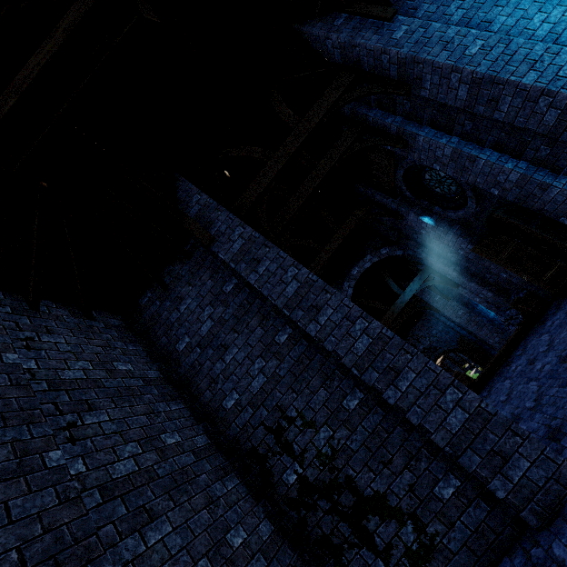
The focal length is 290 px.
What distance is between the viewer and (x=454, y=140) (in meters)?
6.78

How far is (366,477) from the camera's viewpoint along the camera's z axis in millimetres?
4154

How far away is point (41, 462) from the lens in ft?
9.19

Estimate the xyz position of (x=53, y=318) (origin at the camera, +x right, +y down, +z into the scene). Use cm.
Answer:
(-380, 58, 478)

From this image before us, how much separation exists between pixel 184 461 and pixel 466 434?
380 centimetres

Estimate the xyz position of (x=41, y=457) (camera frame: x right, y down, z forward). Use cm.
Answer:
(-239, 172, 284)

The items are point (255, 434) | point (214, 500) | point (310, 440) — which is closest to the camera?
point (214, 500)

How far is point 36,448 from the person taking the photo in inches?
114

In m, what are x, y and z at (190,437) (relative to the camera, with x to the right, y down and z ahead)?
(-1.48, 2.46, 4.60)

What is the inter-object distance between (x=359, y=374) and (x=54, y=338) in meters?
4.64

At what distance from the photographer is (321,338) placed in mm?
4645

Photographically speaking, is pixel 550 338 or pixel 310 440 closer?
pixel 310 440

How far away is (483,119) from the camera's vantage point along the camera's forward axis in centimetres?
598

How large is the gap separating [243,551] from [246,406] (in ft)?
6.25

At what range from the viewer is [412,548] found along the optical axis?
12.4ft

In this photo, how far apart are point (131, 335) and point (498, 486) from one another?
6428 mm

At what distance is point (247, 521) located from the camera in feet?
12.9

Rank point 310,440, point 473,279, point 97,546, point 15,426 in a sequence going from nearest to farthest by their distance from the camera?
point 97,546 → point 15,426 → point 310,440 → point 473,279

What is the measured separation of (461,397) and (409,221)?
8.65 m

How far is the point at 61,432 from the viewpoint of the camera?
3199mm

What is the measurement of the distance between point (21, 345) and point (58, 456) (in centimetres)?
176

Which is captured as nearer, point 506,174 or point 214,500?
point 214,500

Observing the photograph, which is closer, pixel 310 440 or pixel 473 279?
pixel 310 440
